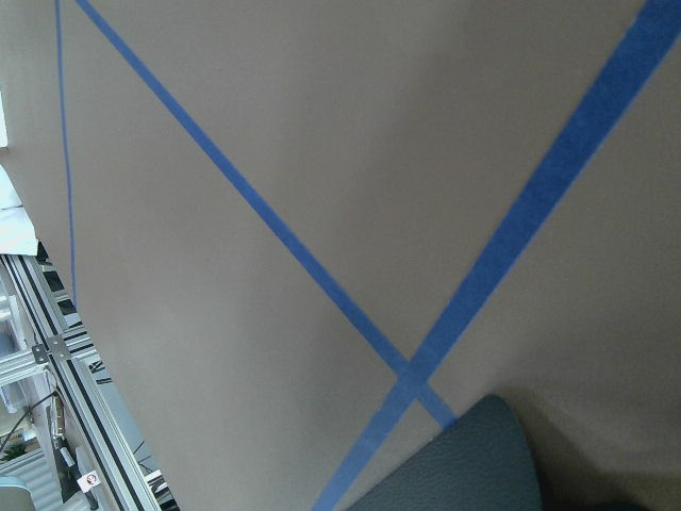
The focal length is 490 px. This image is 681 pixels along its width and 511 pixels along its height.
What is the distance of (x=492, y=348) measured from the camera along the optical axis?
0.529 feet

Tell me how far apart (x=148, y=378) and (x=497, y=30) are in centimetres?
44.9

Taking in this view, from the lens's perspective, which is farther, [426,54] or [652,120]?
[426,54]

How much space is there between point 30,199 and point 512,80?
0.739 meters

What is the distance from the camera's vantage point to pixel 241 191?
254mm

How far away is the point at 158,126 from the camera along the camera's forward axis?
0.309m

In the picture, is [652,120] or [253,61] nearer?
[652,120]

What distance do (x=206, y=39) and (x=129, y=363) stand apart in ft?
1.261

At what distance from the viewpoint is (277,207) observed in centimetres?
23.3

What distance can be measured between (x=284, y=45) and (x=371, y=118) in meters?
0.055

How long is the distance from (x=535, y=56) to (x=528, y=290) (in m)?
0.065

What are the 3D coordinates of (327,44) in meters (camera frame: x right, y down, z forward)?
(-0.005, -0.077, 0.181)

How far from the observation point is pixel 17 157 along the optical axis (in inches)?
26.51

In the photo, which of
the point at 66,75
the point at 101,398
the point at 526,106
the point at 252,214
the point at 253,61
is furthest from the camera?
the point at 101,398

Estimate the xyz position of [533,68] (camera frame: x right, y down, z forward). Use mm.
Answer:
(50, -48, 128)

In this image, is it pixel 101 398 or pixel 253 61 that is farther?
pixel 101 398

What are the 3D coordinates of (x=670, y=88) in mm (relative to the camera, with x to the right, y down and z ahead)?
(73, -36, 107)

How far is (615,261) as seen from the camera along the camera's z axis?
12.6cm

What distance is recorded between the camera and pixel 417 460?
7.46 inches

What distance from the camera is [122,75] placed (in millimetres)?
329

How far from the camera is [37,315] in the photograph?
1303 mm

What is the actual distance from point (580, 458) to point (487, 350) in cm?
4.1

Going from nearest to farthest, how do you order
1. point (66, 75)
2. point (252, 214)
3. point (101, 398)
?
1. point (252, 214)
2. point (66, 75)
3. point (101, 398)
